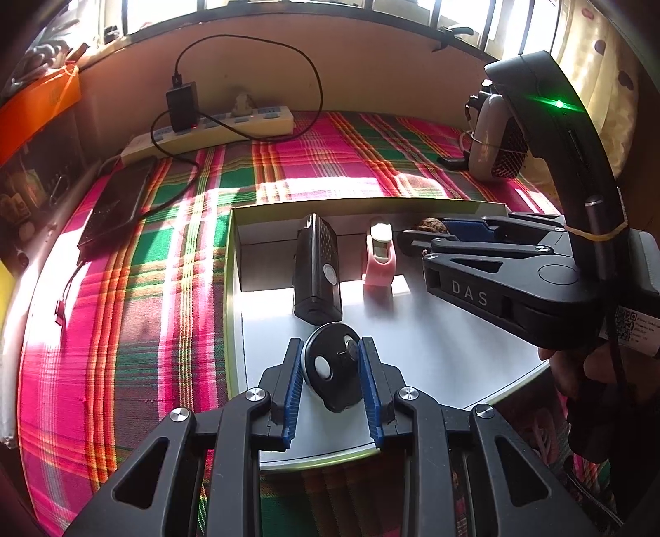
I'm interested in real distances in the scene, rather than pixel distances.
Straight-line distance, point (279,191) to point (327,143): 135 millimetres.
Out of point (279,191) and point (327,143), the one further from the camera is point (327,143).
Point (429,274) has a depth from the camera of 112 millimetres.
The distance from the camera to point (453,255) comes out to 107 millimetres.
A straight line from point (274,401) to point (426,359) would be 100 millimetres long.
